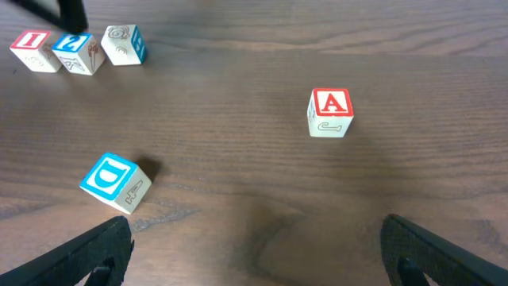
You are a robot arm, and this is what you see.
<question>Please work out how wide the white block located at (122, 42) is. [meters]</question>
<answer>0.041 m</answer>
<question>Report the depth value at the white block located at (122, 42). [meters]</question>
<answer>0.252 m</answer>
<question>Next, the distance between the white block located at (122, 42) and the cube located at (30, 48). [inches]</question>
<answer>3.6 in</answer>
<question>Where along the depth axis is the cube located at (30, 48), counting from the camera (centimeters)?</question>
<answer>25.1 cm</answer>
